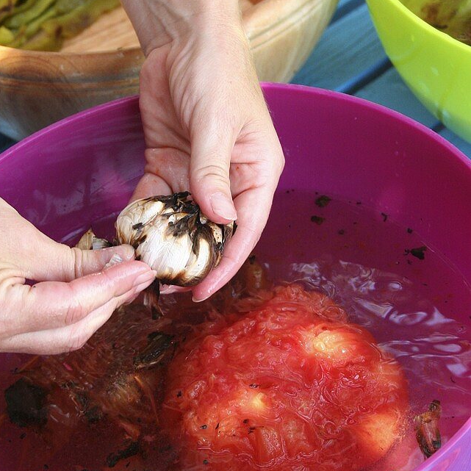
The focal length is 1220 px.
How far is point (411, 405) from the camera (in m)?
0.520
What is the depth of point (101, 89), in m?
0.611
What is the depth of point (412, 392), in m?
0.526
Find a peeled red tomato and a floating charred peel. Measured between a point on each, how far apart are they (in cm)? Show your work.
Peeled red tomato: at (282, 403), depth ≈ 51.4 cm
Floating charred peel: at (429, 429), depth ≈ 50.8 cm
Offset in the image plane ≈ 6.2 cm
Depth offset = 51.4 − 50.8 = 0.6 cm
Distance = √(offset in the image plane² + depth offset²) = √(6.2² + 0.6²) = 6.2 cm
